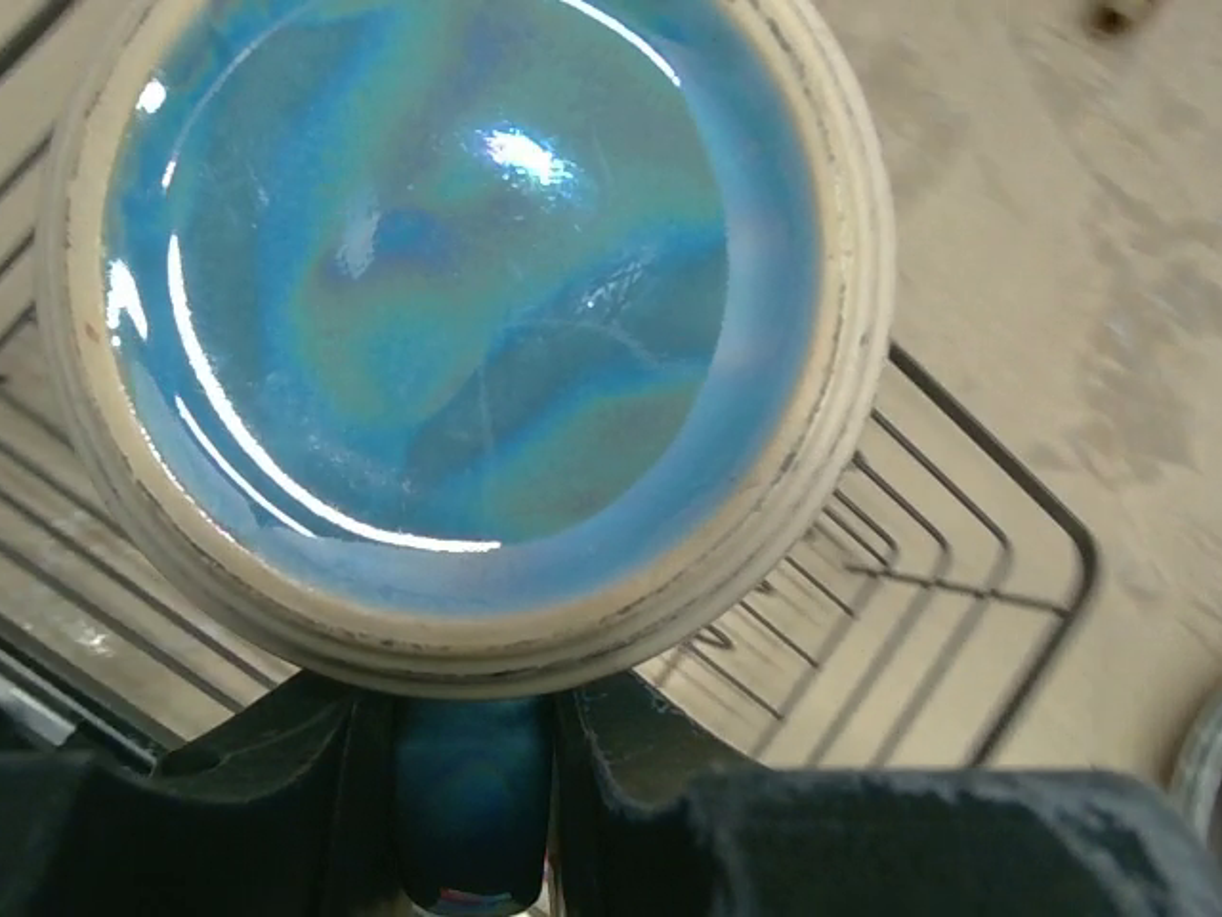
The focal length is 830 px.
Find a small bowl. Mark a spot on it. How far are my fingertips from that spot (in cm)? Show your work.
Where the fingertips would meet: at (486, 599), depth ≈ 14.8 cm
Small bowl: at (468, 239), depth ≈ 9.3 cm
Forward = object depth - fingertip depth = 9.3 - 14.8 = -5.5 cm
Right of the fingertips ≈ 0.1 cm
Down from the fingertips ≈ -5.0 cm
Distance = sqrt(forward^2 + right^2 + down^2) = sqrt((-5.5)^2 + 0.1^2 + (-5.0)^2) = 7.4 cm
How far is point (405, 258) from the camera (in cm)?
9.3
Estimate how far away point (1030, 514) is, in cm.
44.7
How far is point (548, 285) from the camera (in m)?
0.09
